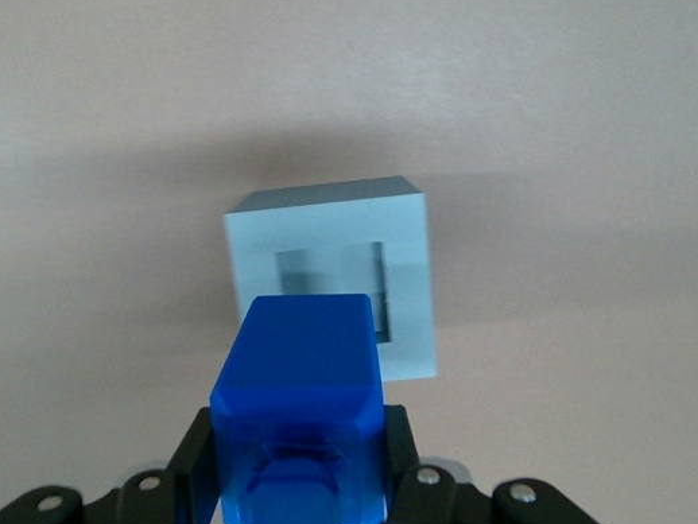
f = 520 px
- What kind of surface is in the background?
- It is a plain, pale grey-beige surface with soft shadows on it.
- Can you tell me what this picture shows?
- It shows a shiny deep blue block between black gripper parts, with a pale blue piece that has a square hole in it just beyond, against a plain pale surface.
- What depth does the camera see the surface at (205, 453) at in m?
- around 0.13 meters
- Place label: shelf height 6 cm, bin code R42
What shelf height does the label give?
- The label gives a shelf height of 6 cm.
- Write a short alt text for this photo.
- A blue block held in a black gripper in front of a light blue block with a square opening.
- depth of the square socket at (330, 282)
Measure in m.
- around 0.25 meters
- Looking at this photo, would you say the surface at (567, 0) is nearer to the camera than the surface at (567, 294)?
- yes
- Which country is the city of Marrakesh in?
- Morocco
